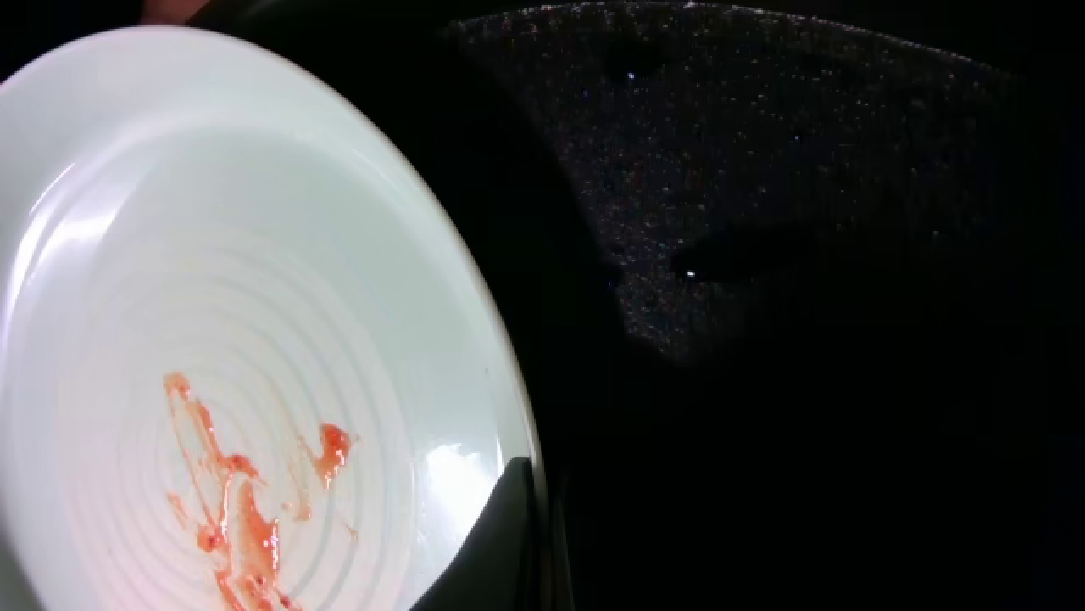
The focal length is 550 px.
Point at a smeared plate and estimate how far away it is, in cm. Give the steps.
Pixel: (239, 374)
Opposite edges: (270, 53), (270, 521)
Span in pixels = 521 - 53 = 468 px
Real span: about 9.4 cm
Depth = focal length * real span / span in pixels = 550 * 9.4 / 468 = 11.0 cm
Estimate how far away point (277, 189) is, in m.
0.11
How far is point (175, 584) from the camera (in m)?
0.13
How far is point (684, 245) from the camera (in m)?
0.09
